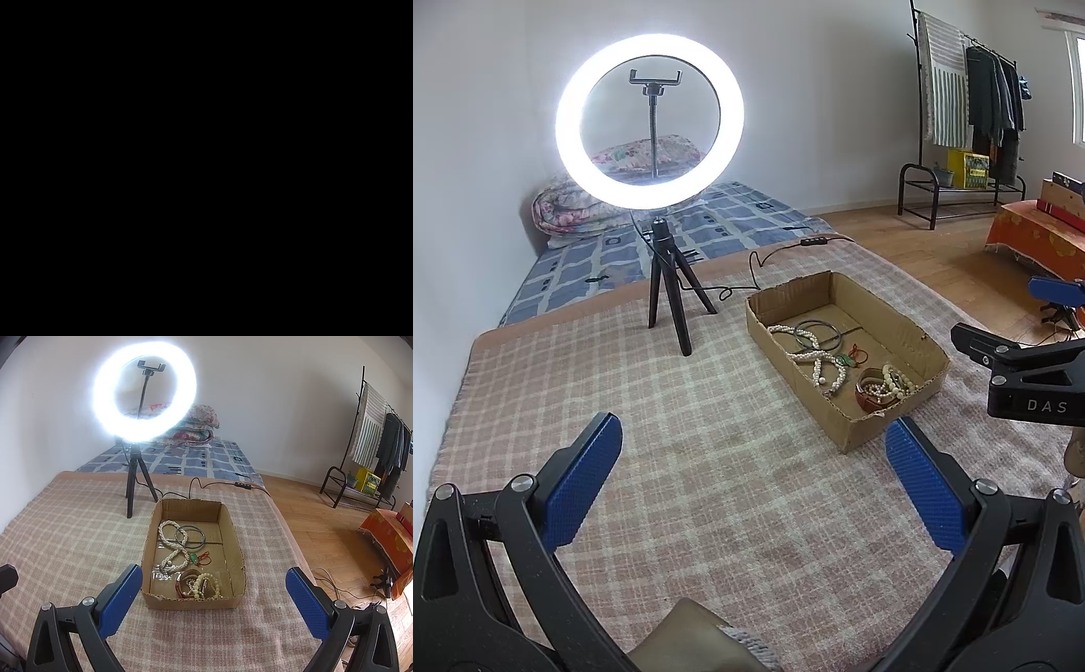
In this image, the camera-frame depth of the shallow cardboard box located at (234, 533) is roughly 35.4 centimeters.
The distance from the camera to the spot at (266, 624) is 23.9 centimeters.
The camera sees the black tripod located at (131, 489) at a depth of 44.7 centimeters.
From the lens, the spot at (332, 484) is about 181.6 centimeters away.
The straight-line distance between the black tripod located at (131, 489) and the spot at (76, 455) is 62.9 centimeters.
